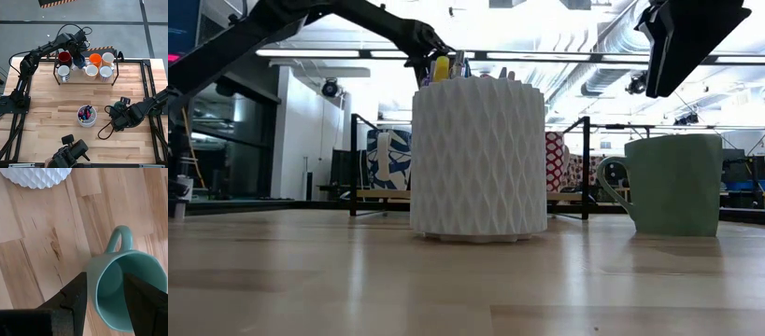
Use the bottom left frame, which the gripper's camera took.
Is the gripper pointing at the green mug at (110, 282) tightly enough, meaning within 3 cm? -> Nope
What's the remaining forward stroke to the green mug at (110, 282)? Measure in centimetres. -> Approx. 12.0 cm
